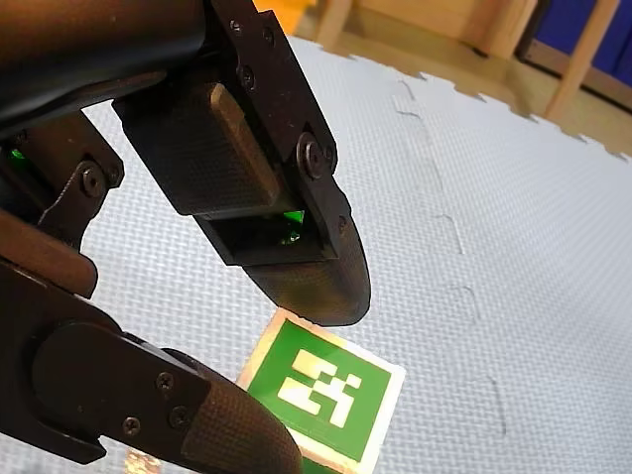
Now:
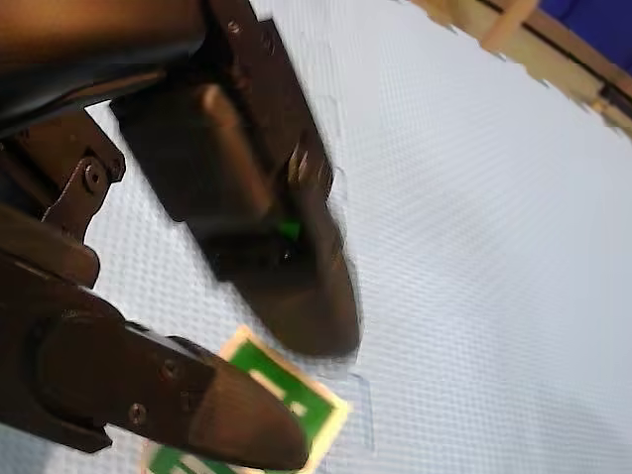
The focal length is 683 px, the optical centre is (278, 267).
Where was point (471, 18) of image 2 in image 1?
[533, 91]
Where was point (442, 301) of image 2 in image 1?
[583, 400]
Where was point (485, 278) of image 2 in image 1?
[615, 367]
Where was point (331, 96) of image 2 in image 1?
[449, 219]
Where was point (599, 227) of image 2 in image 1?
out of view
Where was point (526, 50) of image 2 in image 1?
[591, 114]
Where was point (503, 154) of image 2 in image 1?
[608, 239]
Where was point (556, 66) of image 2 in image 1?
[620, 124]
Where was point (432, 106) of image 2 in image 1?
[538, 208]
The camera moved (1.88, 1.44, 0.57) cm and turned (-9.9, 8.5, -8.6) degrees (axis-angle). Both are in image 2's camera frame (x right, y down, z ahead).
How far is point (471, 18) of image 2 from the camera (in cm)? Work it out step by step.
Same point in image 1: (533, 91)
Lens distortion: too large to triangulate
Depth ≈ 217.1 cm
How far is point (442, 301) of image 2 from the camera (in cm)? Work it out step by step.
Same point in image 1: (583, 400)
Lens distortion: too large to triangulate
Depth ≈ 31.2 cm
